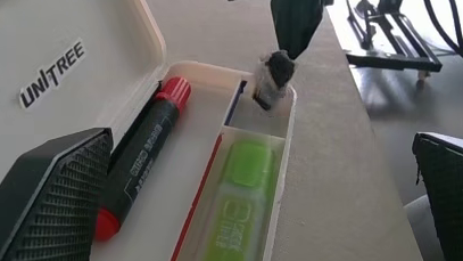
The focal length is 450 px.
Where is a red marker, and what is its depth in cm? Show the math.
Location: (132, 168)
Edge pixels: (124, 150), (151, 165)
Size in pixels = sqrt((151 - 124)^2 + (165 - 150)^2) = 31 px
Physical size ≈ 1.5 cm
Depth = focal length * physical size / size in pixels = 450 * 1.5 / 31 = 21.8 cm
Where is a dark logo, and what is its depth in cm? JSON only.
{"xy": [48, 81], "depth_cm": 20.9}
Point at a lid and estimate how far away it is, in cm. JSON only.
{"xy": [54, 52], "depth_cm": 21.4}
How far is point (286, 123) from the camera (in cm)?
28.2
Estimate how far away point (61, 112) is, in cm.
21.4
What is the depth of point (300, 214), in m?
0.229
